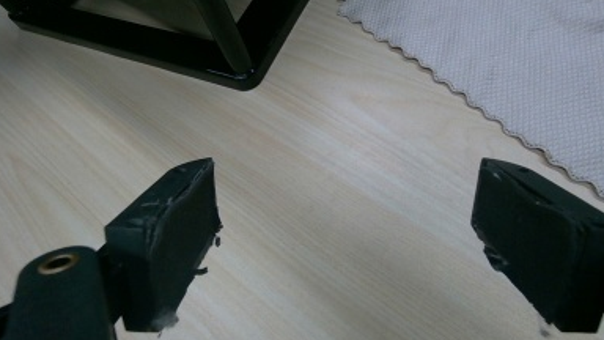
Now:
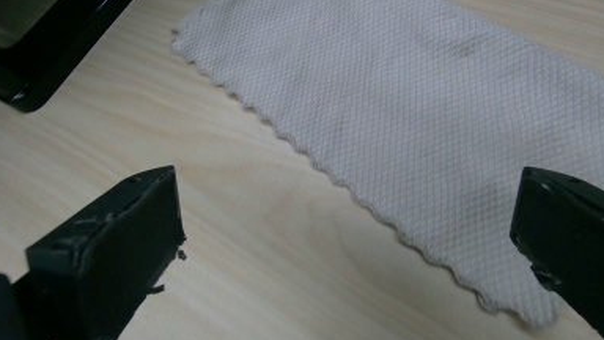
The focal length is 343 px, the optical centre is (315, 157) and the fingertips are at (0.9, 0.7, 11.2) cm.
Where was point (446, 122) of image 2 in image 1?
[583, 80]
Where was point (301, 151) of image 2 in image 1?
[457, 93]
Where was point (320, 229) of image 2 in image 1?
[475, 149]
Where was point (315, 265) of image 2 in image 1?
[473, 174]
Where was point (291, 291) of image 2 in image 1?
[454, 192]
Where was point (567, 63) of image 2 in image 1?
out of view
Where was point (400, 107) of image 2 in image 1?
[542, 66]
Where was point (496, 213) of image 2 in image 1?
out of view
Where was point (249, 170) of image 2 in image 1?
[412, 104]
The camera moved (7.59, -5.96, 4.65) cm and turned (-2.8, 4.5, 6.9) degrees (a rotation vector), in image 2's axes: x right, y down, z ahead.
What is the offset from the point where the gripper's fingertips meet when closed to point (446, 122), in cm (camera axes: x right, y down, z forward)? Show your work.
Match in image 1: (583, 80)
Lens distortion: small
Corrected for the turn = (583, 80) rotated by (2.8, -4.5, -6.9) degrees = (534, 38)
Disparity in x = 534 − 446 = 88 px
Pixels from centre = 534 − 315 = 219 px
Depth = (focal length × move right − pixels from centre × move ahead) ÷ disparity = (343 × 7.59 − 219 × 4.65) ÷ 88 = (2603.37 − 1018.35) ÷ 88 = 1585.02 ÷ 88 = 18.0 cm
Right of the camera = (x − centre x) × depth ÷ focal length = (446 − 315) × 18.0 ÷ 343 = 6.9 cm
Down from the camera = (y − centre y) × depth ÷ focal length = (122 − 157) × 18.0 ÷ 343 = -1.8 cm
From the fingertips = (right, down, depth) − fingertips = (6.9, -1.8, 18.0) − (0.9, 0.7, 11.2) = (6.0, -2.5, 6.8) cm
Would closing now pinch that exact spot? no
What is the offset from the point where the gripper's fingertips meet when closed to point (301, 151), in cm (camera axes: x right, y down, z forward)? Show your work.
Match in image 1: (457, 93)
Lens distortion: small
Corrected for the turn = (457, 93) rotated by (2.8, -4.5, -6.9) degrees = (418, 63)
Disparity in x = 418 − 301 = 117 px
Pixels from centre = 418 − 315 = 103 px
Depth = (focal length × move right − pixels from centre × move ahead) ÷ disparity = (343 × 7.59 − 103 × 4.65) ÷ 117 = (2603.37 − 478.95) ÷ 117 = 2124.42 ÷ 117 = 18.2 cm
Right of the camera = (x − centre x) × depth ÷ focal length = (301 − 315) × 18.2 ÷ 343 = -0.7 cm
Down from the camera = (y − centre y) × depth ÷ focal length = (151 − 157) × 18.2 ÷ 343 = -0.3 cm
From the fingertips = (right, down, depth) − fingertips = (-0.7, -0.3, 18.2) − (0.9, 0.7, 11.2) = (-1.6, -1.0, 7.0) cm
Would closing now pinch that exact spot? no
